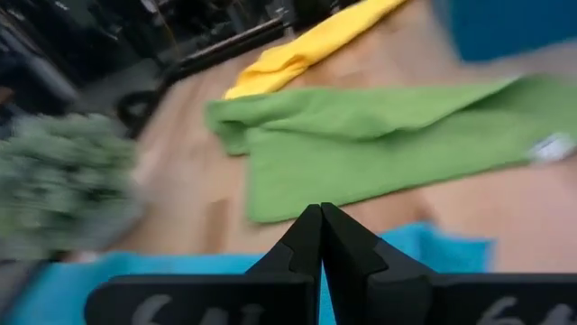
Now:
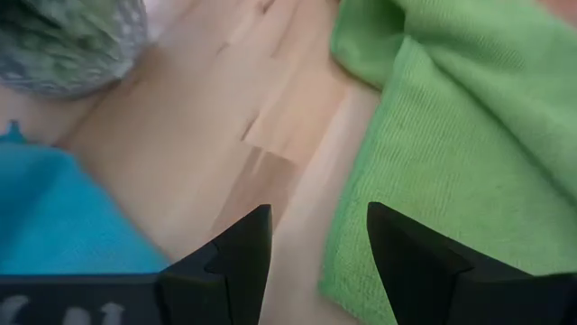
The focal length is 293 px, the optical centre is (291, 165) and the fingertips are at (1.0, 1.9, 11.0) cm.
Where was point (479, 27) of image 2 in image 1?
[273, 108]
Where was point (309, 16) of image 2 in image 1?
[213, 148]
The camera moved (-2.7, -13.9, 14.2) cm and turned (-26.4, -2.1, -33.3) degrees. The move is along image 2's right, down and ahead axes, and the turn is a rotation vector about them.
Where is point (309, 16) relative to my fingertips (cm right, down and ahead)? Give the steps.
Match in image 1: (213, 148)
Lens distortion: small
Without the rotation = (213, 148) rotated by (26.4, 2.1, 33.3) degrees = (280, -41)
Shift in y = -41 − 16 = -57 px
Pixels from centre = -41 − 165 = -206 px
Depth = (focal length × move down − pixels from centre × move ahead) / shift = (293 × (-13.9) − (-206) × 14.2) / (-57) = (-4072.7 − (-2925.2)) / (-57) = -1147.5 / (-57) = 20.1 cm
Right of the camera = (x − centre x) × depth / focal length = (309 − 291) × 20.1 / 293 = 1.2 cm
Down from the camera = (y − centre y) × depth / focal length = (16 − 165) × 20.1 / 293 = -10.2 cm
From the fingertips = (right, down, depth) − fingertips = (1.2, -10.2, 20.1) − (1.0, 1.9, 11.0) = (0.2, -12.1, 9.1) cm
Between the fingers? no
